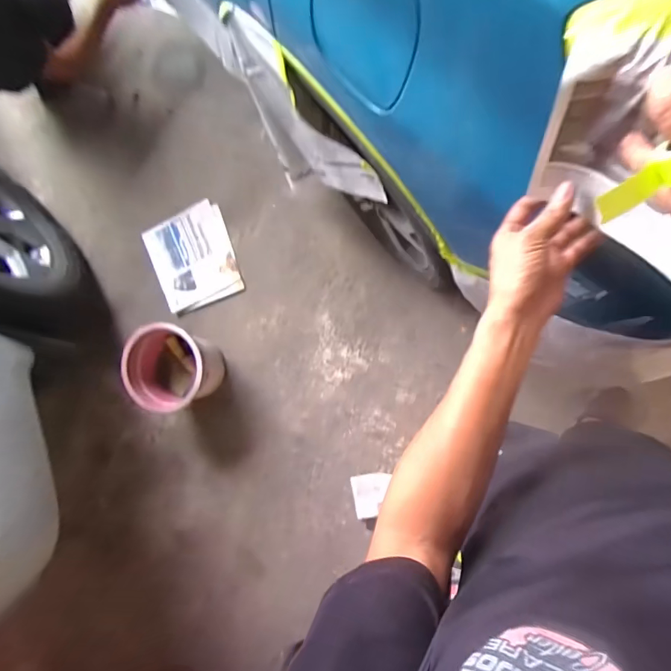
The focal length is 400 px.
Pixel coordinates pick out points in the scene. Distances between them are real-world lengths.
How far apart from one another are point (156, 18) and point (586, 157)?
57.23 inches

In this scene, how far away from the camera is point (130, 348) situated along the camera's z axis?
1236 mm

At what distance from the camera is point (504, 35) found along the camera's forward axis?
38.7 centimetres

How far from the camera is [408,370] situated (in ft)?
4.328

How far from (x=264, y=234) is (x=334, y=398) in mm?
604

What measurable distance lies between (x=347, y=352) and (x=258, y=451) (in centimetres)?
46.0

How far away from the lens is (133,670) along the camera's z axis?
4.790 ft

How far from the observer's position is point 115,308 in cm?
149.5

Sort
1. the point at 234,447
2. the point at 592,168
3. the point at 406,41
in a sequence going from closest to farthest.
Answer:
the point at 592,168 → the point at 406,41 → the point at 234,447

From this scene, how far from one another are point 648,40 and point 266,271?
4.002 ft

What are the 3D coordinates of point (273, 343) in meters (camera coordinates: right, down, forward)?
(-0.210, 0.039, 1.401)

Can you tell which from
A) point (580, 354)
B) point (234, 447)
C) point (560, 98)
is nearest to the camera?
point (560, 98)

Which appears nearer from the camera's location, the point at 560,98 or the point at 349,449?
the point at 560,98

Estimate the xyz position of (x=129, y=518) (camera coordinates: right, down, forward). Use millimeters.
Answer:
(-740, 668, 1411)

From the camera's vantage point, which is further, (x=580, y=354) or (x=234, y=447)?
(x=234, y=447)

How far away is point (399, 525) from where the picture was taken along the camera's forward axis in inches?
13.83

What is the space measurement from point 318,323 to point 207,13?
0.866m

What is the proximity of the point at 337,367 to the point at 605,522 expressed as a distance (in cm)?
110.7

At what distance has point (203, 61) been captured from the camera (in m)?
1.423

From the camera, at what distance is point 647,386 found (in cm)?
102.0

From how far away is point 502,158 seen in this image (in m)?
0.462

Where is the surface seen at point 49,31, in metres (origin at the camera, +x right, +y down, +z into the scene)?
(-0.768, -0.803, 1.241)

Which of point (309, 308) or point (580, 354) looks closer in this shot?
point (580, 354)
